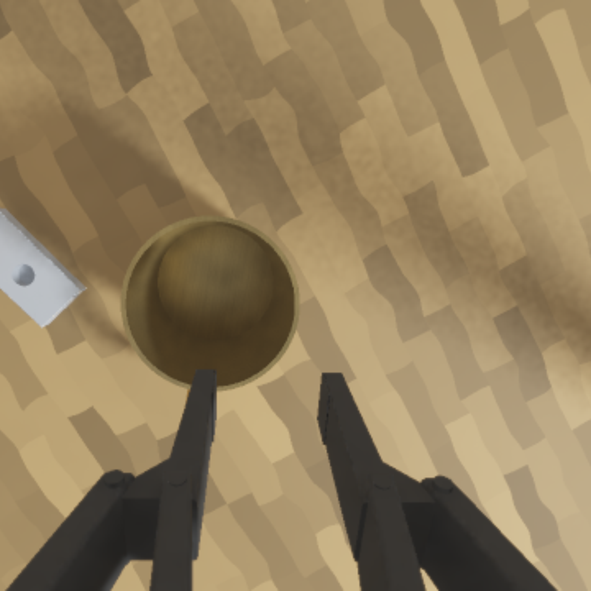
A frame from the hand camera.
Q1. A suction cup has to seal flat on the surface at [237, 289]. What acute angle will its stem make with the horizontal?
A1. 90°

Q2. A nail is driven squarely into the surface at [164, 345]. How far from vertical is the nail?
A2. 90°

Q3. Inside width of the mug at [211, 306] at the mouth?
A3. 7.5 cm

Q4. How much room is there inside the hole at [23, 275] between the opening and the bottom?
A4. 0.9 cm

